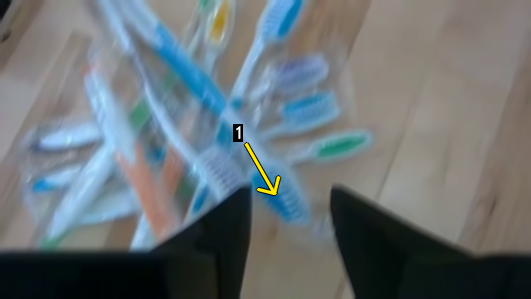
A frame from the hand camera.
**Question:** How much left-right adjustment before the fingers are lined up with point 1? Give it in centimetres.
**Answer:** left 0.7

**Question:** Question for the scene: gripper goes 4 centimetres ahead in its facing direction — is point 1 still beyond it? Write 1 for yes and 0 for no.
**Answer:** 0

